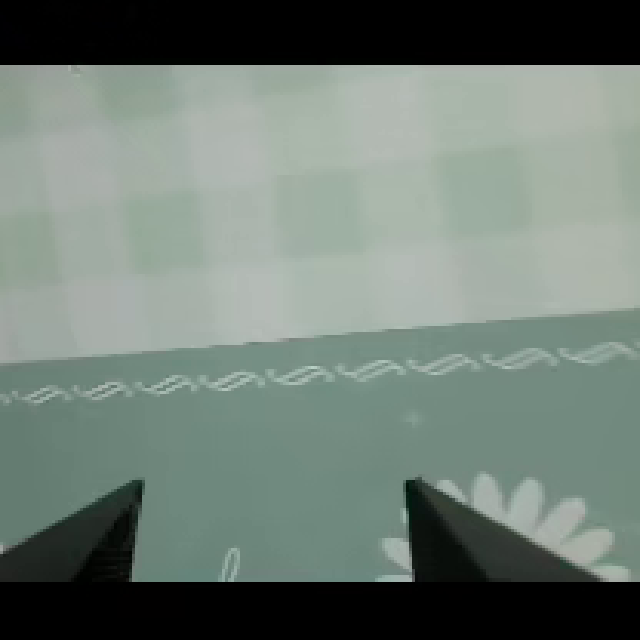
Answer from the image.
Query: So how far away from us is pixel (127, 146) in this picture?
Result: about 14.9 in
Query: Can you tell how far pixel (176, 546) is from the camera?
Result: about 14.9 in
Query: How far does pixel (173, 152) sit from pixel (176, 546)?
Result: about 8.4 in
Query: Is pixel (10, 500) in excess of 26 in from the lens?
Result: no
Query: I need to know: is pixel (47, 512) over 30 in from the camera?
Result: no
Query: depth of pixel (173, 152)
Result: about 14.8 in
Query: Quick one: depth of pixel (613, 256)?
Result: about 14.1 in
